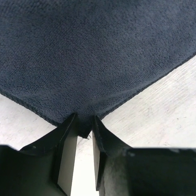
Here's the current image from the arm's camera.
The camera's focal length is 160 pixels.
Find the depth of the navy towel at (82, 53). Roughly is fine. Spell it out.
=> Eleven centimetres
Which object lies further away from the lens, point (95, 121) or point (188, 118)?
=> Point (188, 118)
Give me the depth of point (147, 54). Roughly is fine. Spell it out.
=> Twelve centimetres
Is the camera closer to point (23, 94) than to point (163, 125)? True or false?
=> True
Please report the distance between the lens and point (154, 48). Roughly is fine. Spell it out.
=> Twelve centimetres
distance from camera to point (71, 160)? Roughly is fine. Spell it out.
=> Eleven centimetres
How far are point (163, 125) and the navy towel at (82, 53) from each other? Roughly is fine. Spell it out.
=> Thirteen centimetres
